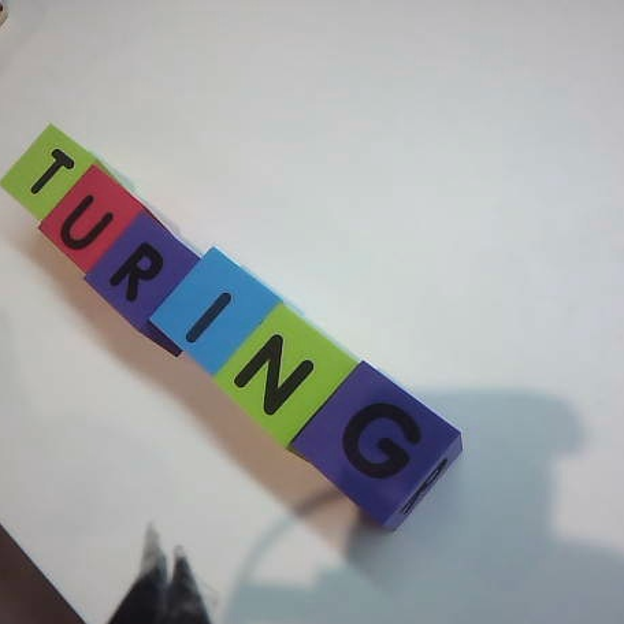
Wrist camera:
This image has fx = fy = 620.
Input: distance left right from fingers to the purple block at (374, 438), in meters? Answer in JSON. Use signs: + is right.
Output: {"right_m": 0.069}
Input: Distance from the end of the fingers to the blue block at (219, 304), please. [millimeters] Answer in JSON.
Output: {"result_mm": 218}
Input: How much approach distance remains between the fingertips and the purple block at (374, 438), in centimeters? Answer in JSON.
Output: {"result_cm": 13.8}
